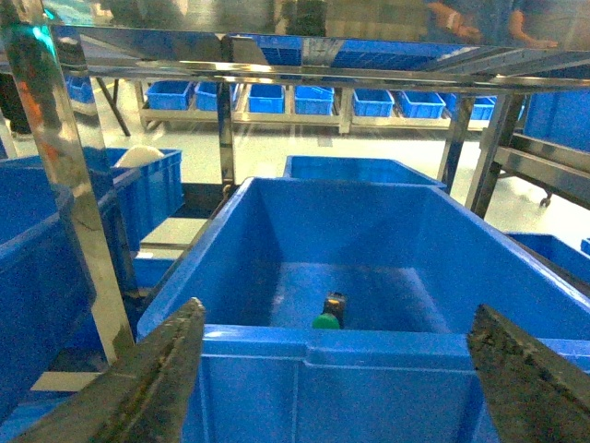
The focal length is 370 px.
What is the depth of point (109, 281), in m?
0.371
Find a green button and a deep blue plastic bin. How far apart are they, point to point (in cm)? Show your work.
Green button: pixel (326, 320), depth: about 49.0 cm
Deep blue plastic bin: pixel (415, 262), depth: about 72.2 cm
Offset in the image plane: about 19.7 cm
Depth offset = 72.2 - 49.0 = 23.2 cm
Straight-line distance = sqrt(offset in the image plane^2 + depth offset^2) = sqrt(19.7^2 + 23.2^2) = 30.4 cm
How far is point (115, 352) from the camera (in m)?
0.420
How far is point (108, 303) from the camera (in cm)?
38.5
